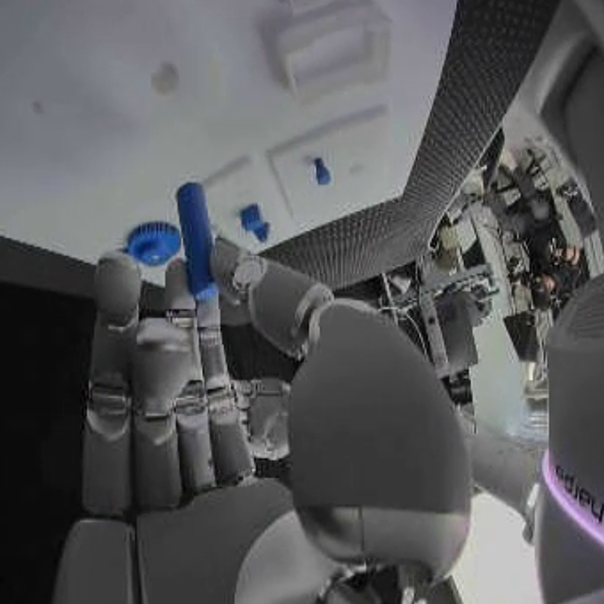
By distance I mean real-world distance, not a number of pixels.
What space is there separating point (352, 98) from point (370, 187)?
0.133 metres

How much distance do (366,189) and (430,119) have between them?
0.105m

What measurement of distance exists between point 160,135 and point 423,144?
0.884 ft

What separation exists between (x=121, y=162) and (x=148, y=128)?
34 millimetres

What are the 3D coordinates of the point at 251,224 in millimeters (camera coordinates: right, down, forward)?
(-51, -66, 244)

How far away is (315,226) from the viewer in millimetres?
350

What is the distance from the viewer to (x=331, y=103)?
6.65 inches

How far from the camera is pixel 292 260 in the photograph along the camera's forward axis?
44.2 centimetres

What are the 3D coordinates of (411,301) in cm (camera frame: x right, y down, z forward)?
(60.0, -1.5, 125.8)

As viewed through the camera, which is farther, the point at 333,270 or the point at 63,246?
the point at 333,270

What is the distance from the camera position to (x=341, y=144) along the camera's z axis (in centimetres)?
20.9

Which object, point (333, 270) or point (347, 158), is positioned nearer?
point (347, 158)

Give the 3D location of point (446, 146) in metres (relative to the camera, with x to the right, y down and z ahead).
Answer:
(0.184, -0.158, 0.256)

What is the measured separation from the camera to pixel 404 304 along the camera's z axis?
1.287 metres

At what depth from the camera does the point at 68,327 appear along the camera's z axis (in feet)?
0.750

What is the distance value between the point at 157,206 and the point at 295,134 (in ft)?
0.453

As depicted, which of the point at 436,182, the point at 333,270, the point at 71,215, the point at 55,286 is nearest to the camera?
the point at 71,215

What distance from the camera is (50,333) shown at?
0.197 meters

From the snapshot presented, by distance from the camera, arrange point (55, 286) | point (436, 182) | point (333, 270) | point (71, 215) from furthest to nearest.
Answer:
point (333, 270) → point (436, 182) → point (55, 286) → point (71, 215)

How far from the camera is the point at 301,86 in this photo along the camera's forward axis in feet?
0.486

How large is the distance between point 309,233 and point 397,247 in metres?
0.281

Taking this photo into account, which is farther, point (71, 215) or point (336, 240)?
point (336, 240)

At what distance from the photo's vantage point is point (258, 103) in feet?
0.495
